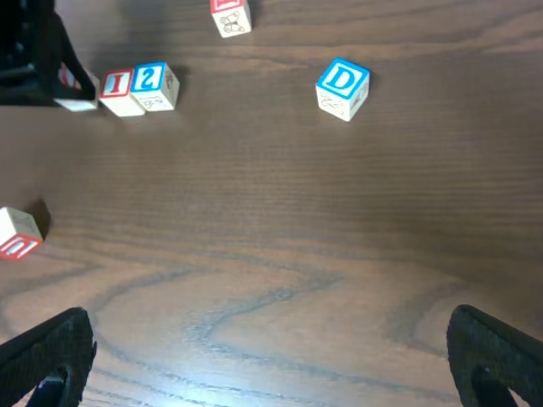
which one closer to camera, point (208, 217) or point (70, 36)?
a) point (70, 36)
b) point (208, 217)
b) point (208, 217)
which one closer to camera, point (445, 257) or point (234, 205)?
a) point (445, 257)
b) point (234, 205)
a) point (445, 257)
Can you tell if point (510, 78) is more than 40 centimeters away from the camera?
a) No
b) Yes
a) No
